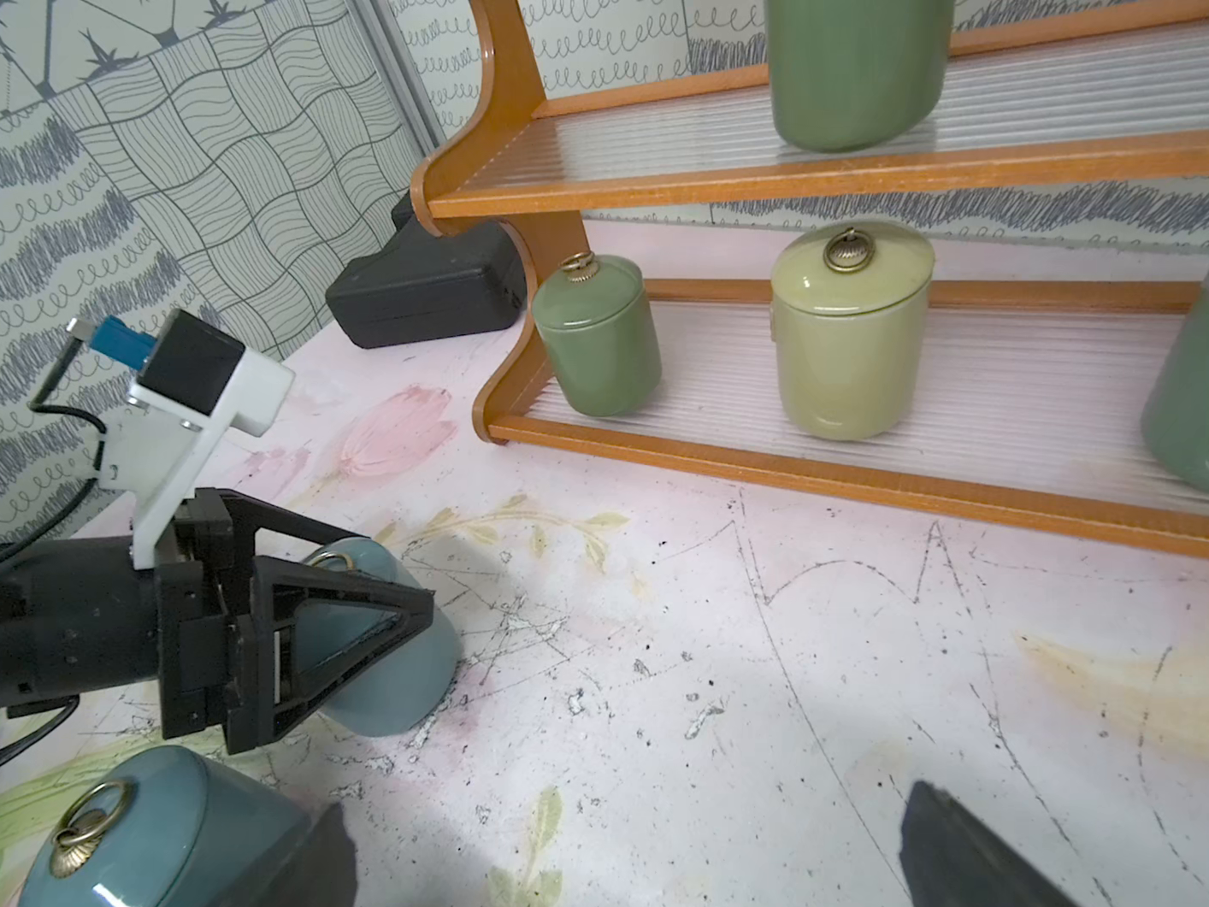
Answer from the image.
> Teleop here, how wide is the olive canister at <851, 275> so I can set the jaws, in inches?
3.0 in.
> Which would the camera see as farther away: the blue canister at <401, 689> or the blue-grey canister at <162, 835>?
The blue canister.
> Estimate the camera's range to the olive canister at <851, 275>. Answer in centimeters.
28.0 cm.
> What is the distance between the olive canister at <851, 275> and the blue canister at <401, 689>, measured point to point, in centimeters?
29.5 cm.
